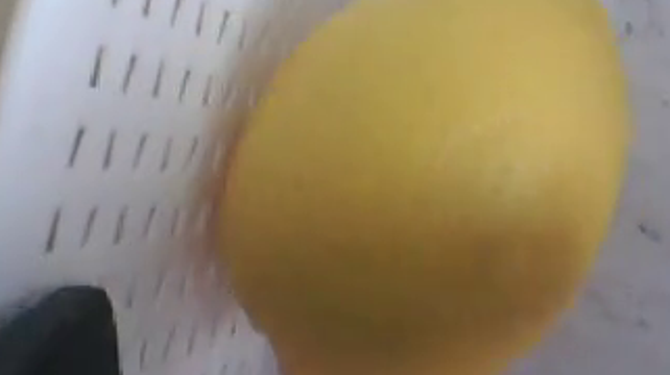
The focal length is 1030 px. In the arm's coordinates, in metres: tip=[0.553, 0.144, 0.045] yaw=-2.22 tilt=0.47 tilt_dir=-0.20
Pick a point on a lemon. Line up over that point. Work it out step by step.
Lemon: at (428, 171)
Where the gripper would land: (435, 335)
Error right in the picture: about -0.001 m
Error up in the picture: about 0.021 m
Picture right, in the arm's axes = (cos(yaw), sin(yaw)) = (cos(-2.22), sin(-2.22)) = (-0.605, -0.797)
Picture up, in the arm's axes = (-sin(yaw), cos(yaw)) = (0.797, -0.605)
Move = error right * picture right + error up * picture up = -0.001 * (-0.605, -0.797) + 0.021 * (0.797, -0.605) = (0.017, -0.012) m
New position = tip + move = (0.553, 0.144) + (0.017, -0.012) = (0.570, 0.132) m
Distance to move = sqrt(0.017^2 + (-0.012)^2) = 0.021 m
Already lined up (within 0.02 m)? 0.021 >= 0.02, so no
